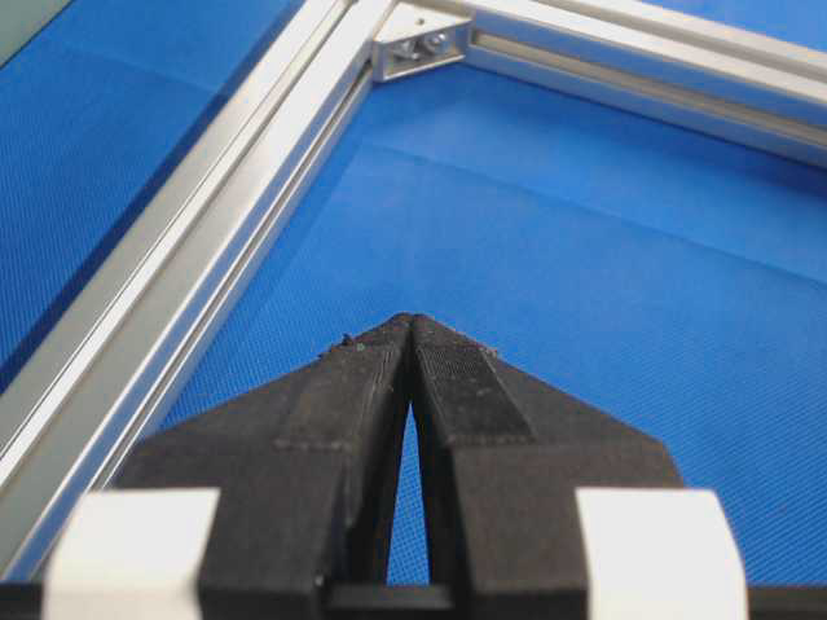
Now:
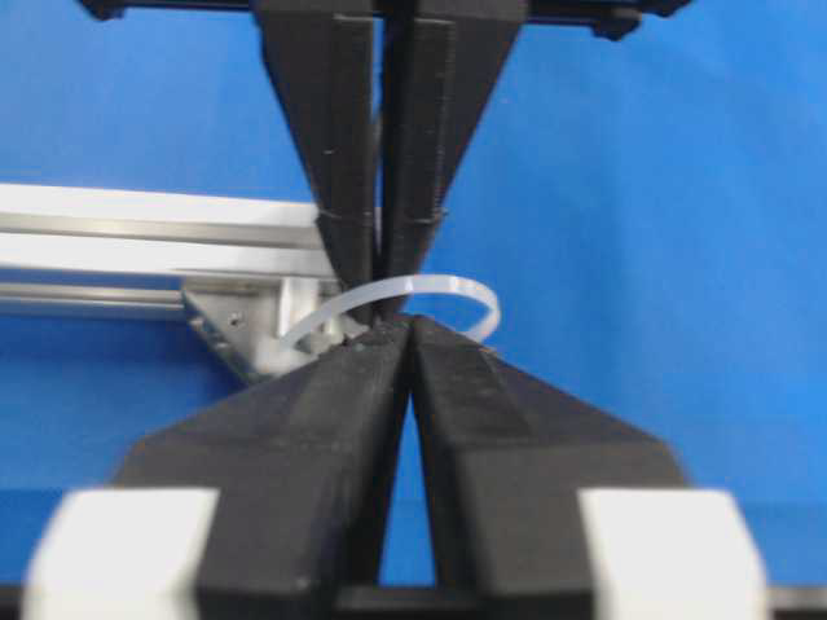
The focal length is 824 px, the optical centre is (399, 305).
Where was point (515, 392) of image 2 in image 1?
on the gripper
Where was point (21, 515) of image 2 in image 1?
[756, 280]
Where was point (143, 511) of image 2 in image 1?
on the gripper
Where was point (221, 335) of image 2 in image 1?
out of view
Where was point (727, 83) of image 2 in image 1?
out of view
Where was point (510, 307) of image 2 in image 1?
out of view
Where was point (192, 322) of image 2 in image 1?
out of view
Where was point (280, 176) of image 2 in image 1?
out of view
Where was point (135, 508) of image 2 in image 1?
on the gripper
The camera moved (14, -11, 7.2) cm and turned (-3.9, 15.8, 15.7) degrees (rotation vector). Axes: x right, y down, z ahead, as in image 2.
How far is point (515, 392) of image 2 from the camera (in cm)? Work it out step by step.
In image 1: it moves with the camera, so can't triangulate
Depth by eye ≈ 9.7 cm
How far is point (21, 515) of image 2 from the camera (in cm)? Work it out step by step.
In image 1: (756, 280)
Lens distortion: small
With the camera's turn undone = (756, 280) rotated by (3.9, -15.8, -15.7) degrees = (488, 168)
Disparity in x = 488 − 21 = 467 px
Pixels from centre = 488 − 399 = 89 px
Depth = (focal length × move right − pixels from centre × move ahead) / disparity = (824 × 14 − 89 × 7.2) / 467 = (11536 − 640.8) / 467 = 10895.2 / 467 = 23.3 cm
